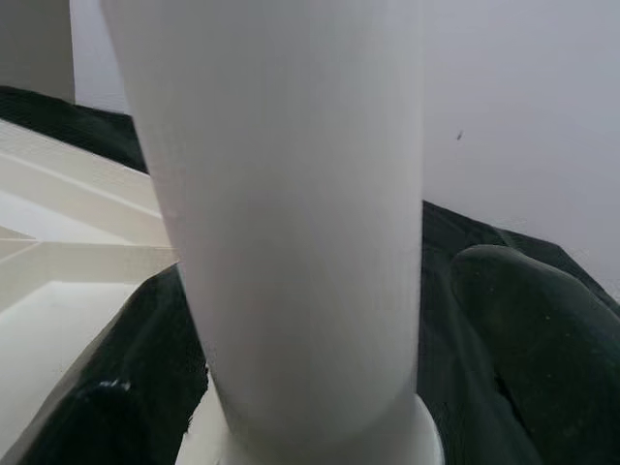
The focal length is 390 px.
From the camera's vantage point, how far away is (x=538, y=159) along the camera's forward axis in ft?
1.555

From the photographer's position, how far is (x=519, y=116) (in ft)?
1.514

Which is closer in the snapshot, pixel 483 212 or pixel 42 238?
pixel 42 238

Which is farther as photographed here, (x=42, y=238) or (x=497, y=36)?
(x=497, y=36)

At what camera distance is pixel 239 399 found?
65 mm

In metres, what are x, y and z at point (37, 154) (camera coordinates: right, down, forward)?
(-0.270, -0.071, 0.387)

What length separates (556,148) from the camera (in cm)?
46.5

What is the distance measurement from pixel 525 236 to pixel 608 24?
0.822ft

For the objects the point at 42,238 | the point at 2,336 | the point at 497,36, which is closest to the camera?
the point at 2,336

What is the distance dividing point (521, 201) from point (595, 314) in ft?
1.608

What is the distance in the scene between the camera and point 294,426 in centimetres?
6.2

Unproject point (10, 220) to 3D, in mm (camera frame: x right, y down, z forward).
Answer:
(-236, -4, 307)

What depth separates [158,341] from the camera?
0.065 m

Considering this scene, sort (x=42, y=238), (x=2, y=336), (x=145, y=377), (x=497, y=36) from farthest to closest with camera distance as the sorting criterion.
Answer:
(x=497, y=36), (x=42, y=238), (x=2, y=336), (x=145, y=377)

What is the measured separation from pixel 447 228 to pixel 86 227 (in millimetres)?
421

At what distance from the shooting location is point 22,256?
28.1 cm

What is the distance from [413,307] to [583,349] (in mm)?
26

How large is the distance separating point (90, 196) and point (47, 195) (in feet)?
0.113

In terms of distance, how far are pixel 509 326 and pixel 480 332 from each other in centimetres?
1.1

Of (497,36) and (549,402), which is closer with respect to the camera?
(549,402)

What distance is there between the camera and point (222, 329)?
60 mm

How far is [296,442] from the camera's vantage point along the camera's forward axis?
6.3 cm

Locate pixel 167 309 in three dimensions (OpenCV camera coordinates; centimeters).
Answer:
(-2.5, 1.5, 6.9)
